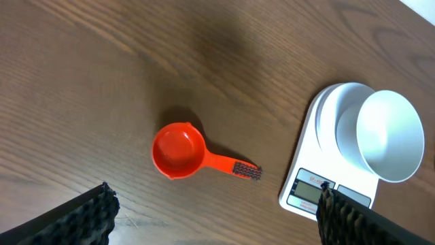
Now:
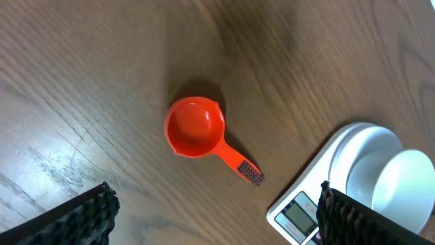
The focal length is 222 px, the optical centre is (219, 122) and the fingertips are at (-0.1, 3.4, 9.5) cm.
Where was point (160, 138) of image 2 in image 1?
[154, 171]
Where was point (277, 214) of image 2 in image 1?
[287, 197]
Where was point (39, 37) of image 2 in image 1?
[26, 130]
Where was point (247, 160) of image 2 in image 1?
[239, 161]
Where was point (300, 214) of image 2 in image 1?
[308, 188]
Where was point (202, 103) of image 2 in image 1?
[176, 128]
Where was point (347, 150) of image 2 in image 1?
[324, 114]
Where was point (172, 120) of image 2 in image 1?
[157, 152]
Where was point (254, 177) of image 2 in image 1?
[252, 172]
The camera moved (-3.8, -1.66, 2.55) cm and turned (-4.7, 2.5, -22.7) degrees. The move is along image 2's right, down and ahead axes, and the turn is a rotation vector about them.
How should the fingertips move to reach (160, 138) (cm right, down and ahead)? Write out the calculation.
Match in image 1: (154, 171)
Lens distortion: small
Corrected for the turn = (154, 171) rotated by (4.7, -2.5, 22.7) degrees = (134, 123)
Disparity in x = 134 - 160 = -26 px
Pixels from centre = 134 - 219 = -85 px
Depth = (focal length * move right - pixels from centre * move ahead) / disparity = (222 * (-3.8) - (-85) * 2.55) / (-26) = (-843.6 - (-216.75)) / (-26) = -626.85 / (-26) = 24.1 cm
Right of the camera = (x - centre x) * depth / focal length = (160 - 219) * 24.1 / 222 = -6.4 cm
Down from the camera = (y - centre y) * depth / focal length = (138 - 122) * 24.1 / 222 = 1.7 cm
Offset = (right, down, depth) - fingertips = (-6.4, 1.7, 24.1) - (-0.1, 3.4, 9.5) = (-6.3, -1.7, 14.6) cm
Would the fingertips close on that exact spot? no
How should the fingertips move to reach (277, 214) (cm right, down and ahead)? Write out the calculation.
Match in image 1: (287, 197)
Lens distortion: small
Corrected for the turn = (287, 197) rotated by (4.7, -2.5, 22.7) degrees = (246, 195)
Disparity in x = 246 - 277 = -31 px
Pixels from centre = 246 - 219 = 27 px
Depth = (focal length * move right - pixels from centre * move ahead) / disparity = (222 * (-3.8) - 27 * 2.55) / (-31) = (-843.6 - 68.85) / (-31) = -912.45 / (-31) = 29.4 cm
Right of the camera = (x - centre x) * depth / focal length = (277 - 219) * 29.4 / 222 = 7.7 cm
Down from the camera = (y - centre y) * depth / focal length = (214 - 122) * 29.4 / 222 = 12.2 cm
Offset = (right, down, depth) - fingertips = (7.7, 12.2, 29.4) - (-0.1, 3.4, 9.5) = (7.8, 8.8, 19.9) cm
Would the fingertips close on that exact spot? no
